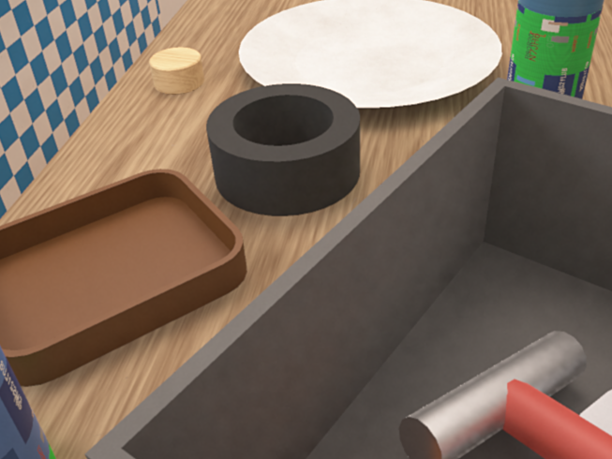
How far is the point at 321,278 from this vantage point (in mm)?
285

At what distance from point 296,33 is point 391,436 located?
498 mm

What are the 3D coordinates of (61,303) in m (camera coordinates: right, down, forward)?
(-0.154, 0.047, 0.436)

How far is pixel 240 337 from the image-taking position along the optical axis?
25.0 centimetres

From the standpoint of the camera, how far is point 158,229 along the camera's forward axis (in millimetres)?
489

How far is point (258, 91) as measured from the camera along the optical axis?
1.799 feet

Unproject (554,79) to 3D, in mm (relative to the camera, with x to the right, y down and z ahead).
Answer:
(185, -112, 499)

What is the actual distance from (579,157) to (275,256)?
204 millimetres

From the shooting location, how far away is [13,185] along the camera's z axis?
2.724 feet

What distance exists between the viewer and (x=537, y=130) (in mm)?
388

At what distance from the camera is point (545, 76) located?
49.9 cm

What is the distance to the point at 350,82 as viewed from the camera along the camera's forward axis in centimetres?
64.6

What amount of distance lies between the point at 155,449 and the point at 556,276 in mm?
292

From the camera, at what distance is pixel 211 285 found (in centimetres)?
42.6

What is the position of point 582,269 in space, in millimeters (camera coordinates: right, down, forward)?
(173, 25, 421)
